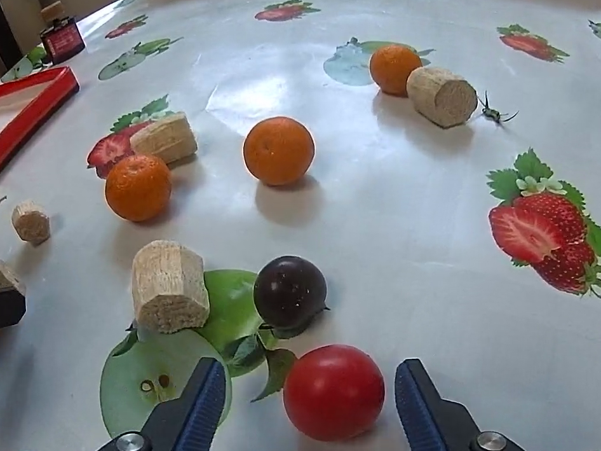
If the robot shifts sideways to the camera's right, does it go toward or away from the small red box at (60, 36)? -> away from
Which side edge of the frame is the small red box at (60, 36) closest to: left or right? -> left
